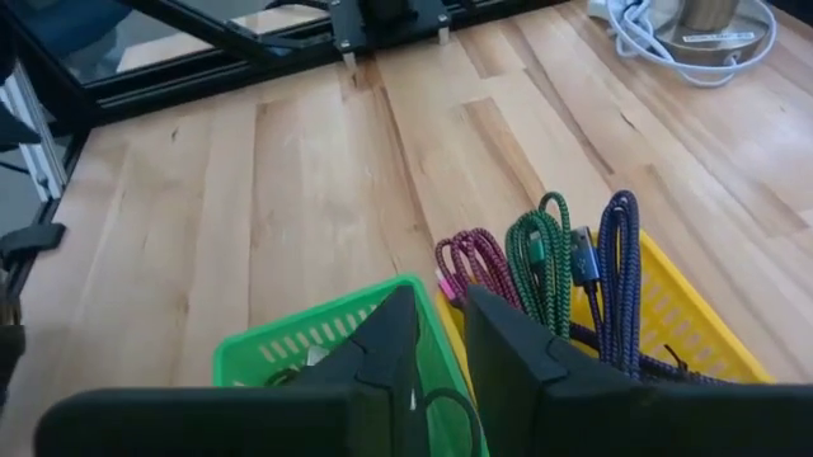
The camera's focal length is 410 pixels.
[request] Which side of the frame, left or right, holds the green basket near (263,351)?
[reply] left
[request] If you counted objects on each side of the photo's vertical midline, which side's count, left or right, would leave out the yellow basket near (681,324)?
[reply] left
